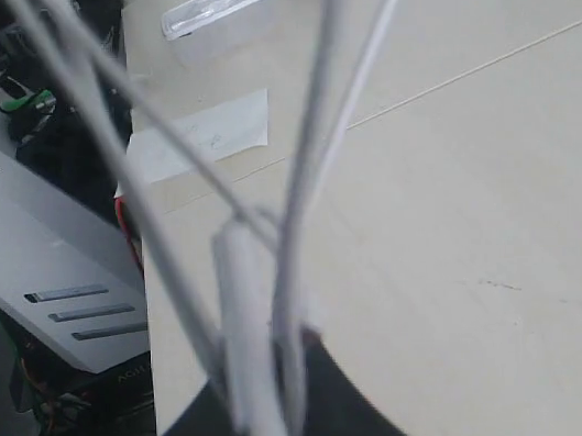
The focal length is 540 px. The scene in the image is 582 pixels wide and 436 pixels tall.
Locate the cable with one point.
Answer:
(317,174)

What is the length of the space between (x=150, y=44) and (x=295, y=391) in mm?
1042

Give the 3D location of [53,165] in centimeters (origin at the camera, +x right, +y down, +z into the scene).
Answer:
(-47.1, -10.5, 105.7)

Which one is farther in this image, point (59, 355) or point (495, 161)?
point (59, 355)

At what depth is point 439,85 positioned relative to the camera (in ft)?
1.985

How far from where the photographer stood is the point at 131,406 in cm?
139.8

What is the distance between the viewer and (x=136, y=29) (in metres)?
1.126

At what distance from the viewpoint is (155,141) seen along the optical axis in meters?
0.734

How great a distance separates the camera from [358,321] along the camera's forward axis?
41.8 centimetres

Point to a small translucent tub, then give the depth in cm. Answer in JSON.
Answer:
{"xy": [218, 13], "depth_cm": 83.6}

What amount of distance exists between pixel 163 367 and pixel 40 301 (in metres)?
0.837

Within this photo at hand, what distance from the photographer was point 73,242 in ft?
3.668

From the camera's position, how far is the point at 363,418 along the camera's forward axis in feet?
0.255

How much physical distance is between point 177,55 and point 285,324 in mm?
818

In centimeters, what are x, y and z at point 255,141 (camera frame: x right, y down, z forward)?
(-4.2, -9.2, 64.6)

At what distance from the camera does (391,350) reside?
15.42 inches

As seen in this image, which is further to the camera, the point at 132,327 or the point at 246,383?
the point at 132,327

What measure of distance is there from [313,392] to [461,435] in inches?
11.36

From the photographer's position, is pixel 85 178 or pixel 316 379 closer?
pixel 316 379

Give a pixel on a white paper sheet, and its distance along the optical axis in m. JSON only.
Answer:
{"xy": [202, 133], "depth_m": 0.705}
